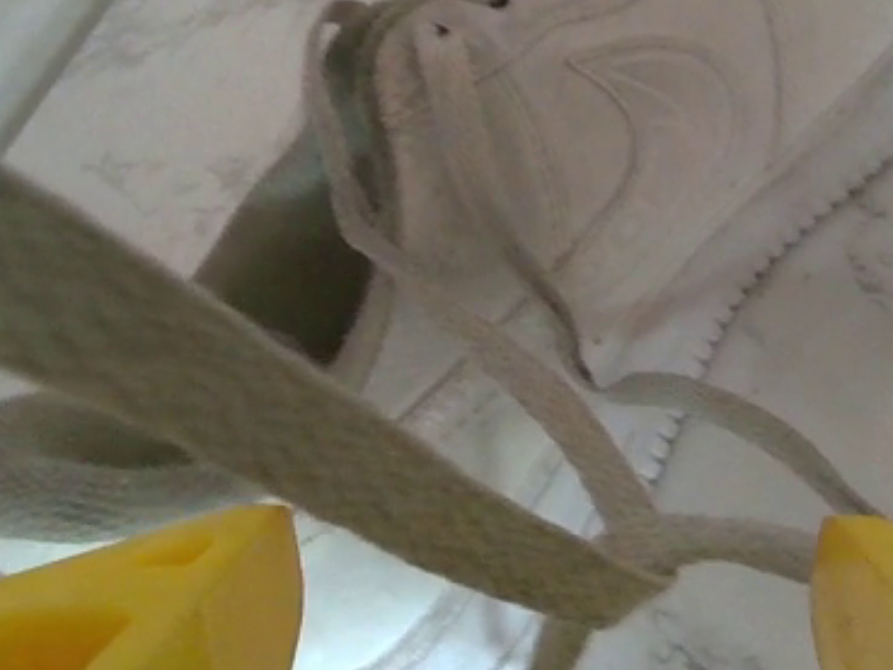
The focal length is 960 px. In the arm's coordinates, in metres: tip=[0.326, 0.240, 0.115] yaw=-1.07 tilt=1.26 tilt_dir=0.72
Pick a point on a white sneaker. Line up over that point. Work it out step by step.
White sneaker: at (603, 119)
Going straight down, the gripper lands at: (557, 561)
Gap right in the image ≈ -0.006 m, after correcting for the viewing angle (in raw pixels, the point is right of the landing spot)
Gap up in the image ≈ 0.090 m
Image right, in the arm's axes = (cos(yaw), sin(yaw)) = (cos(-1.07), sin(-1.07)) = (0.480, -0.877)
Image up, in the arm's axes = (-sin(yaw), cos(yaw)) = (0.877, 0.480)
Move = gap right × image right + gap up × image up = -0.006 × (0.480, -0.877) + 0.090 × (0.877, 0.480) = (0.076, 0.048) m
New position = tip + move = (0.326, 0.240) + (0.076, 0.048) = (0.402, 0.288) m
Length of the move = √(0.076² + 0.048²) = 0.090 m
Already lined up (within 0.02 m)? 0.090 ≥ 0.02, so no
